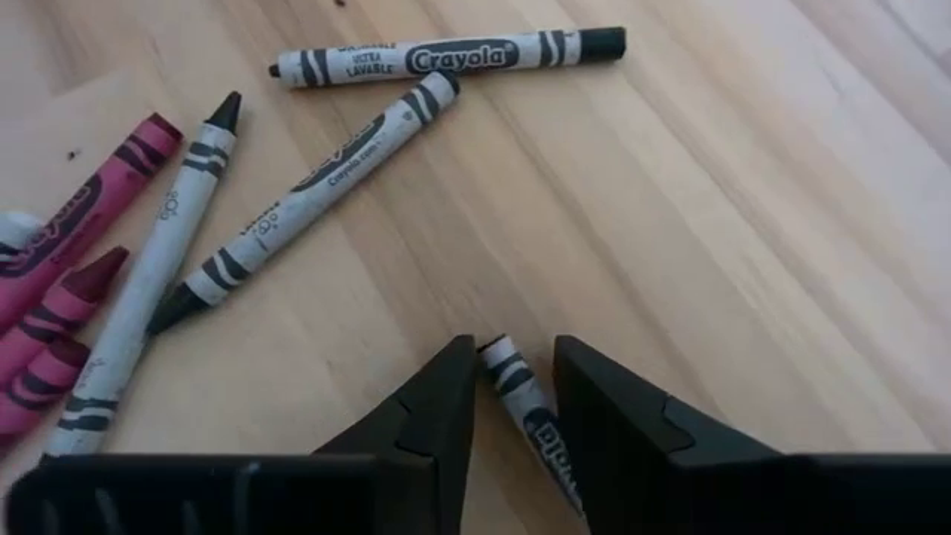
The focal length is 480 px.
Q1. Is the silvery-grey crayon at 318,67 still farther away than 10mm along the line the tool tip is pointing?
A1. Yes.

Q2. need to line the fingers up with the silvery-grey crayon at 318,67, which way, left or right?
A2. Left, judging by the image.

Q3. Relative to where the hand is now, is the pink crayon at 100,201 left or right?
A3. Left, that's it.

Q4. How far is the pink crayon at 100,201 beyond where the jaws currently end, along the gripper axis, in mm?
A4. Roughly 13mm ahead of the tips.

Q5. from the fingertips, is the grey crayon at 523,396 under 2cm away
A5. Yes.

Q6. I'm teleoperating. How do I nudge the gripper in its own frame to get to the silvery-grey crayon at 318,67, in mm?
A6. Go 48mm to the left, 61mm up and 32mm forward.

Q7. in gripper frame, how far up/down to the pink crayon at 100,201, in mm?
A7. The gripper's vertical error to the pink crayon at 100,201, expressed in its own frame, is 32mm up.

